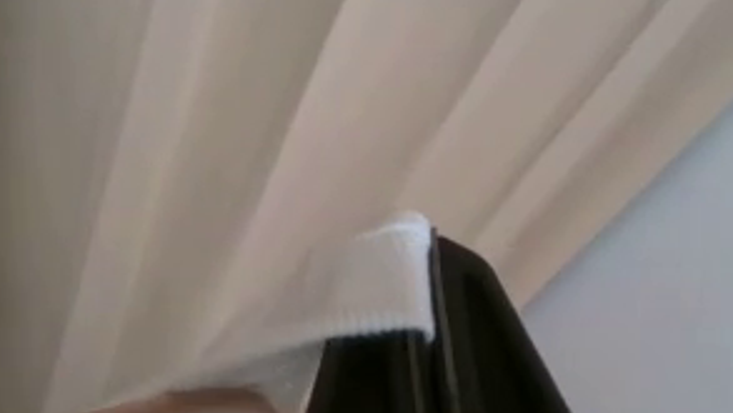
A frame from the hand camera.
Operator: From where the camera stands, is the spot at pixel (676, 279) or the spot at pixel (56, 244) closer?
Robot: The closer one is the spot at pixel (56, 244).
Operator: From where the camera stands, is the spot at pixel (353, 3) or the spot at pixel (729, 391) closer?
Robot: The closer one is the spot at pixel (353, 3).
Operator: From where the camera stands, is the spot at pixel (73, 48) or the spot at pixel (386, 51) closer?
Robot: The closer one is the spot at pixel (73, 48).
